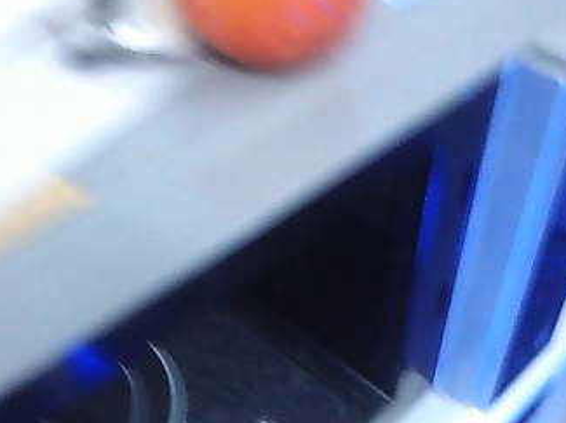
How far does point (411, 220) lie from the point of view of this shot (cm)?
37.0 centimetres

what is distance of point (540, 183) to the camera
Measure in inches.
13.9 inches

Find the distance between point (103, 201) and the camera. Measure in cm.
24.6 centimetres

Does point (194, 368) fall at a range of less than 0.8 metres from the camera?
yes

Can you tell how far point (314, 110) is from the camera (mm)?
287 millimetres

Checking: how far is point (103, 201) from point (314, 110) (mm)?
84 millimetres

